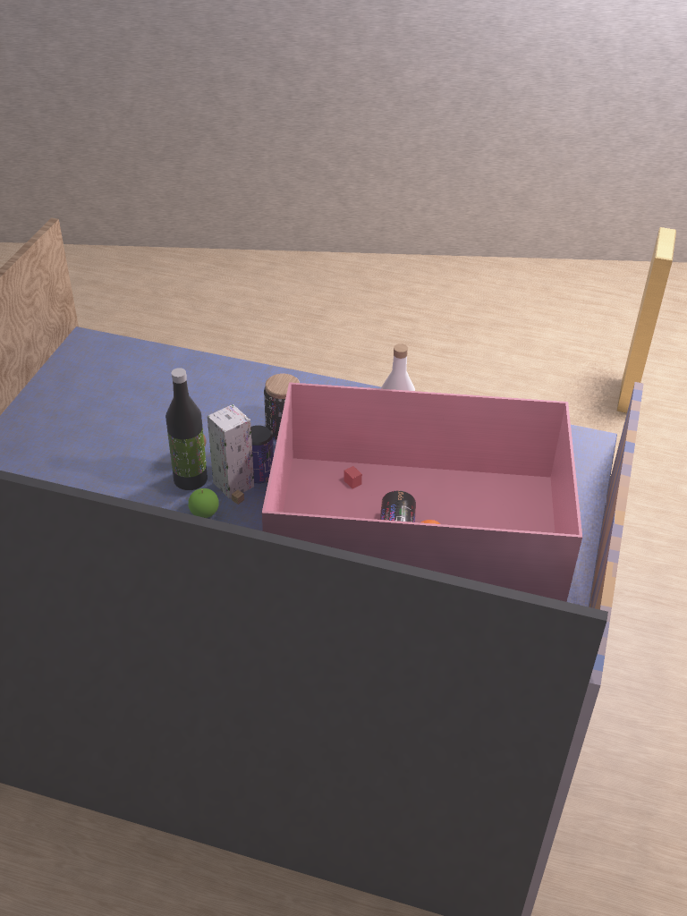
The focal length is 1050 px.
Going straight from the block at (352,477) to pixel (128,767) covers 0.88 m.
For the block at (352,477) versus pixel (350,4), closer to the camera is the block at (352,477).
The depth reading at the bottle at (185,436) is 2.24 m.
